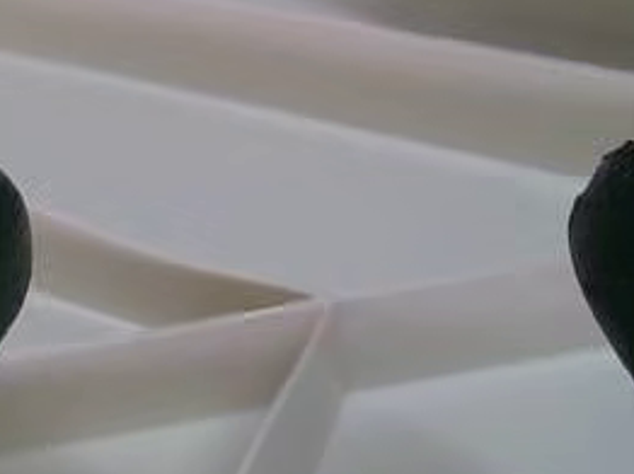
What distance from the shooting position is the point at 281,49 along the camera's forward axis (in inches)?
8.79

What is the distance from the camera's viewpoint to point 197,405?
181 millimetres

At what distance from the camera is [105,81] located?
0.802 ft

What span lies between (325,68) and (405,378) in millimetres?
76

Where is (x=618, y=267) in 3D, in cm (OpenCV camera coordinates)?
(2.9, 0.3, 9.8)

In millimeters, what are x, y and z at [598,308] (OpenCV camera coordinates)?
(28, 7, 104)

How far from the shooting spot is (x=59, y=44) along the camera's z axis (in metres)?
0.248

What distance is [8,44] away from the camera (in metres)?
0.254

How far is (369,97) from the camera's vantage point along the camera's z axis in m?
0.220

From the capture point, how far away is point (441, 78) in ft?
0.695

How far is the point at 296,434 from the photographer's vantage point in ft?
0.559

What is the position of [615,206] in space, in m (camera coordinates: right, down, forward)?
(0.029, -0.003, 0.099)

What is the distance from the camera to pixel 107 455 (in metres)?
0.175

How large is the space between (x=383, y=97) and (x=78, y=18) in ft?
0.269
